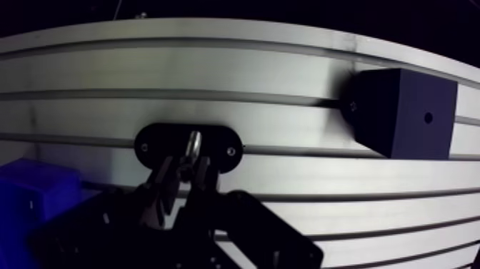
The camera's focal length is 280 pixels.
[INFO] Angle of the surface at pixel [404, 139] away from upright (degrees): 88
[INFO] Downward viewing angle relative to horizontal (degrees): 79
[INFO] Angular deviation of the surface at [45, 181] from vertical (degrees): 4
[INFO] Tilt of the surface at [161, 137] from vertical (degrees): 74
